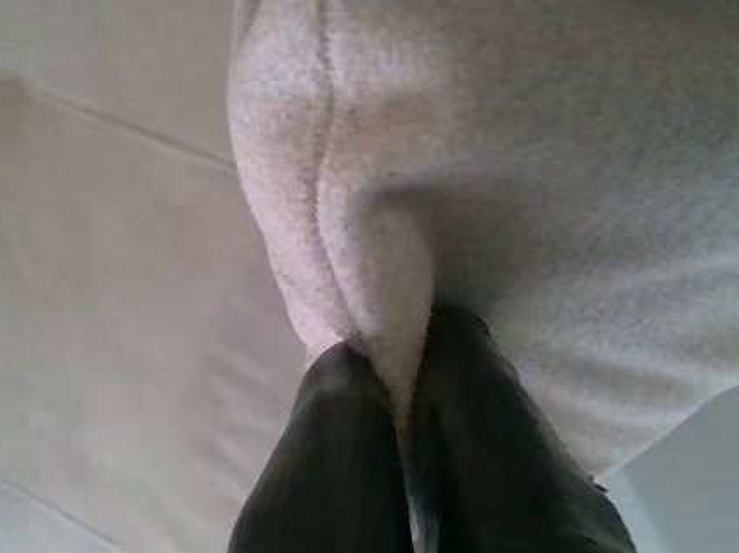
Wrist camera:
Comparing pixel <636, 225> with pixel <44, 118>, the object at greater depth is pixel <44, 118>.
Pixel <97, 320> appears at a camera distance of 40.1 cm.
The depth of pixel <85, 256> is 39.4 cm.
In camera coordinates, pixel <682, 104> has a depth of 7.1 cm.
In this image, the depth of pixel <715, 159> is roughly 7.4 cm.
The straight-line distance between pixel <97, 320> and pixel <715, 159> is 38.3 cm.
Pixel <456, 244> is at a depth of 8.1 cm.
